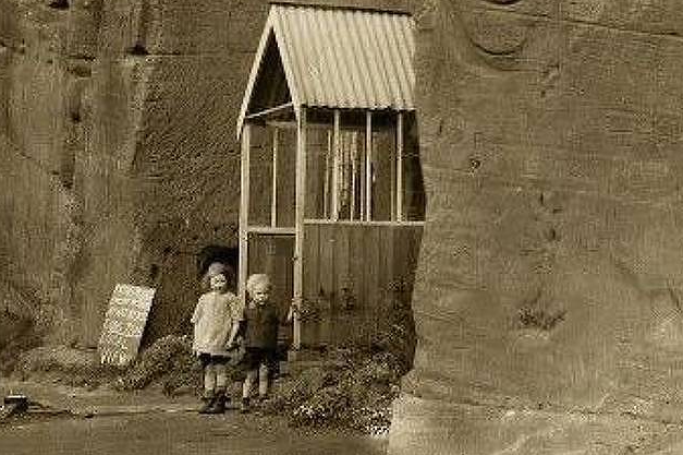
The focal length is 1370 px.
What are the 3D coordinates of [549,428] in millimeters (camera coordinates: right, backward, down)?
(794, -5237, 765)

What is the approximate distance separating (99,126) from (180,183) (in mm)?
1729

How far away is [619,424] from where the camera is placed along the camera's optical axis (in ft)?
16.7

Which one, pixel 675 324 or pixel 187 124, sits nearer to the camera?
pixel 675 324

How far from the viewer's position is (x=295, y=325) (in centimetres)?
1379

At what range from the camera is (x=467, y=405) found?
550 cm

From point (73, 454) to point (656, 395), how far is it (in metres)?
6.18

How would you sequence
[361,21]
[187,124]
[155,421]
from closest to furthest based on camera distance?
[155,421] < [361,21] < [187,124]

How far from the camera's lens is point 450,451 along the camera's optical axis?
5514 mm

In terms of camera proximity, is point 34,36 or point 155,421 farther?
point 34,36

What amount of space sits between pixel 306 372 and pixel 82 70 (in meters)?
7.64

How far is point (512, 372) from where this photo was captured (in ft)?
17.7

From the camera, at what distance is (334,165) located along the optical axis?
13870mm

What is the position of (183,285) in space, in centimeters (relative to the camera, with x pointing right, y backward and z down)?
(-201, -1740, 74)

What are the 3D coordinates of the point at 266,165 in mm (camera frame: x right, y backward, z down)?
(-923, -16745, -762)

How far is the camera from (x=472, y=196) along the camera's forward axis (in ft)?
18.1

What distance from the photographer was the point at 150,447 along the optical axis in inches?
414

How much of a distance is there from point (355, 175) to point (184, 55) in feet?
13.8

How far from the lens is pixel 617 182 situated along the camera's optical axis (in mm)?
5239

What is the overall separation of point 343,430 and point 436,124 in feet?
19.4

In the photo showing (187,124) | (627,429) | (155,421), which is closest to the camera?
(627,429)

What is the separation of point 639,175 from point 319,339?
29.1ft
